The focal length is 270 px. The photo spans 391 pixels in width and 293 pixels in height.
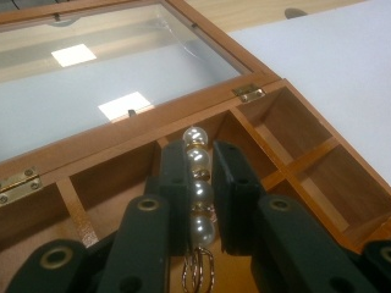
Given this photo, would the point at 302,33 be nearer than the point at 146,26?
No

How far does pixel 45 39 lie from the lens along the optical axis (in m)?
0.249

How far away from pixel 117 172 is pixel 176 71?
0.143m

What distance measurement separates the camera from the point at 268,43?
33.6 centimetres

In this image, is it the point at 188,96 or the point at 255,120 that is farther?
the point at 255,120

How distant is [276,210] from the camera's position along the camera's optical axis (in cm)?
6.9

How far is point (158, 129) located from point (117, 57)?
0.428ft

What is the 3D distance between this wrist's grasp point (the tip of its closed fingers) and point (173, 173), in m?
0.034

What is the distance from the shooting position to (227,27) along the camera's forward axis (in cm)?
33.4

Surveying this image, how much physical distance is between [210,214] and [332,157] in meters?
0.169

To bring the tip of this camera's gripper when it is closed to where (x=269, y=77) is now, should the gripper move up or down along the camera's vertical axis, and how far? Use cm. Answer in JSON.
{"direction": "up", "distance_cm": 6.7}

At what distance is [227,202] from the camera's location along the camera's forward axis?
0.078 m

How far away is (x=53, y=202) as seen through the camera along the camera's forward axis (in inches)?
6.11

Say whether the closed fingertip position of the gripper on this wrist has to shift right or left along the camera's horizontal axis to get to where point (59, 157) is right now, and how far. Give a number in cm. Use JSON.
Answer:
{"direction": "left", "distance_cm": 8.0}

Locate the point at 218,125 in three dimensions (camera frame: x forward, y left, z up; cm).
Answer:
(21.0, -1.7, 1.7)

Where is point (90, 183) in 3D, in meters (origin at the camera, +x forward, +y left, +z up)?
(0.163, 0.066, -0.024)

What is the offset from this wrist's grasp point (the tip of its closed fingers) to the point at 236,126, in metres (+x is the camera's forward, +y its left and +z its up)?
(0.087, -0.030, 0.023)

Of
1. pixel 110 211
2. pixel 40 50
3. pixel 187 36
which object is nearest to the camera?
pixel 110 211

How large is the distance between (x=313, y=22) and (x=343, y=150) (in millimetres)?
256

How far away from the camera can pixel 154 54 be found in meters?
0.278

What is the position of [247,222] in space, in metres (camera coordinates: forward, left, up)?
(0.078, -0.015, -0.022)

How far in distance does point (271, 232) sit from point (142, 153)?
0.403 feet

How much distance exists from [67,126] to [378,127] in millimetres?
323

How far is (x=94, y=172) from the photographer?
157 millimetres

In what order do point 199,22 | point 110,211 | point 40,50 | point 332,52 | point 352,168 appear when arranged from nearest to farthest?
point 110,211 → point 352,168 → point 40,50 → point 199,22 → point 332,52

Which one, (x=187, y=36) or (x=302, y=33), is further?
(x=302, y=33)

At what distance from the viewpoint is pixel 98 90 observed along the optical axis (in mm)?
238
